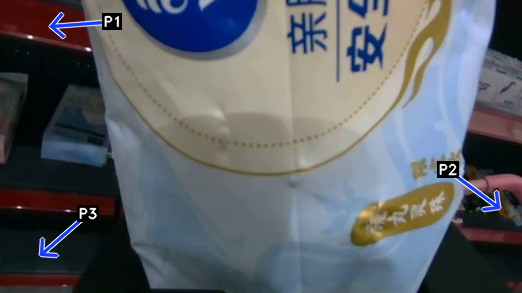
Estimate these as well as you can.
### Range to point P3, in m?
0.882 metres

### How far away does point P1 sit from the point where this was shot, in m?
0.329 metres

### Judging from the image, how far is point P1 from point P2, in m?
1.222 metres

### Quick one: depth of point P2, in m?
1.061 metres

